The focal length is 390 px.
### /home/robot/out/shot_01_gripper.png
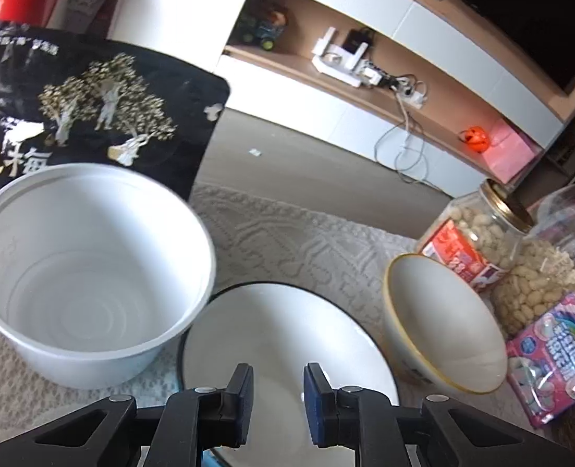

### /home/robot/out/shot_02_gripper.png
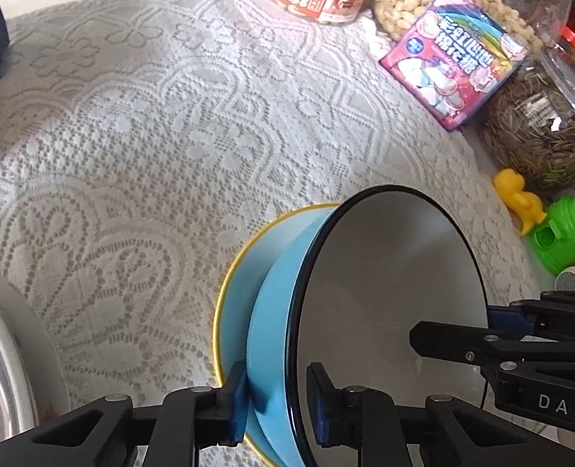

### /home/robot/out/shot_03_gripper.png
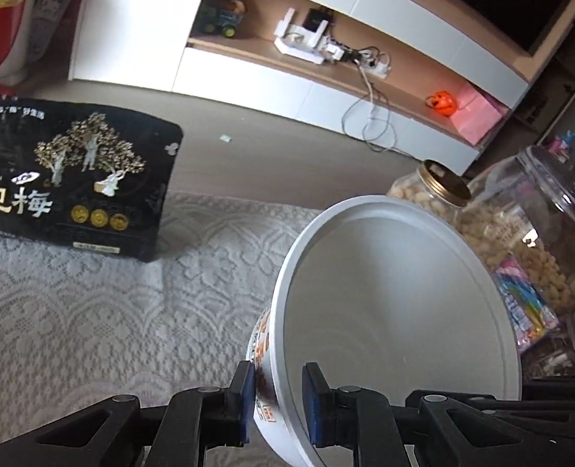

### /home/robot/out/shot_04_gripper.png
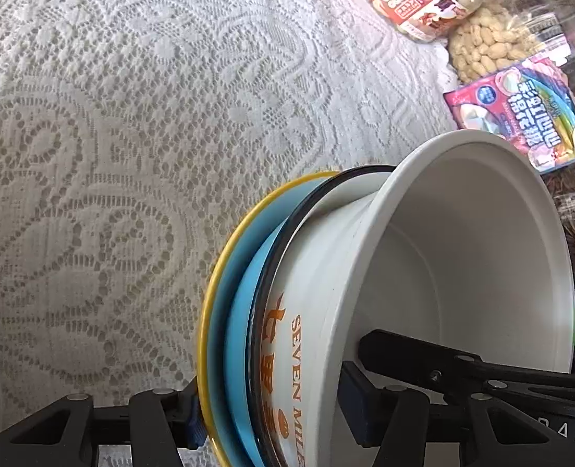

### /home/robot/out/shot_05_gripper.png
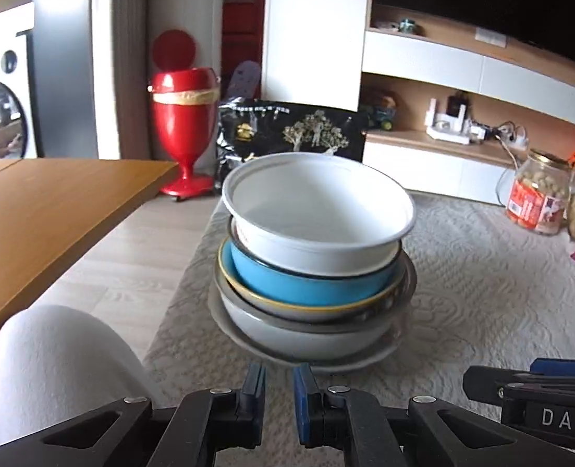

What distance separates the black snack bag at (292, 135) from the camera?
approximately 600 millimetres
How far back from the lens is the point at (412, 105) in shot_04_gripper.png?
approximately 350 millimetres
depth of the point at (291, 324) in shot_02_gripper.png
approximately 114 millimetres
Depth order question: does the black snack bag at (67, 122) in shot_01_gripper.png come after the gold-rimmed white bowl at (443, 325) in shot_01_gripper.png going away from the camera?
no
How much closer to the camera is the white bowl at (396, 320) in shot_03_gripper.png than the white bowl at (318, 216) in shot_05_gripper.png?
181 millimetres
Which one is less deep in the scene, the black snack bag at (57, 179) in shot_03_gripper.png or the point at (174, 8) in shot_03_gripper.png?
the black snack bag at (57, 179) in shot_03_gripper.png
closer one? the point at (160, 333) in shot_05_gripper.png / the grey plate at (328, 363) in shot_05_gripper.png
the grey plate at (328, 363) in shot_05_gripper.png
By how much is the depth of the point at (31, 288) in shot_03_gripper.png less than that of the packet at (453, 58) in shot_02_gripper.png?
68 millimetres
